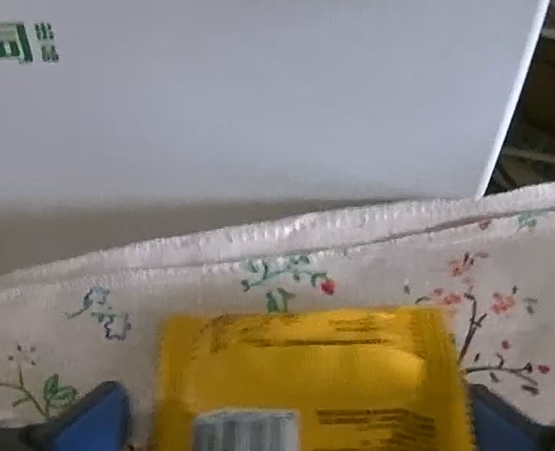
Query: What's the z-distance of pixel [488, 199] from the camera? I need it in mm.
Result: That's 206 mm.
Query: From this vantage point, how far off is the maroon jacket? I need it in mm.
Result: This photo doesn't show any maroon jacket.
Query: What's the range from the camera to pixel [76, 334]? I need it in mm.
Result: I'd say 165 mm.
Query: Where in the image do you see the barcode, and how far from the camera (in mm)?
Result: [246, 442], 128 mm
